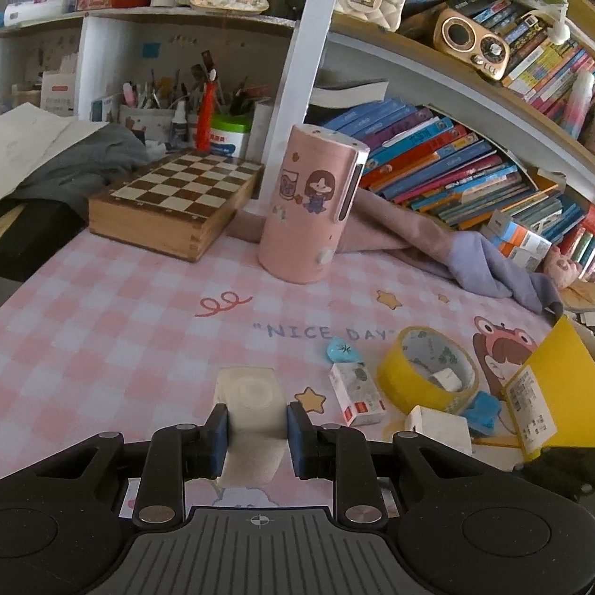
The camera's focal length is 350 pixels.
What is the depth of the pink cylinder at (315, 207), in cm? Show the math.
Real size ~ 8.4 cm
Edge pixels: (271, 194), (348, 217)
Size in the image = sqrt((348 - 271)**2 + (217 - 194)**2) = 80 px
Distance from the camera = focal length * real size / size in the image = 350 * 8.4 / 80 = 36.8 cm
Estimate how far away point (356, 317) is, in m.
0.380
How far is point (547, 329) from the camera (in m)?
0.504
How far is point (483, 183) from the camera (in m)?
0.535
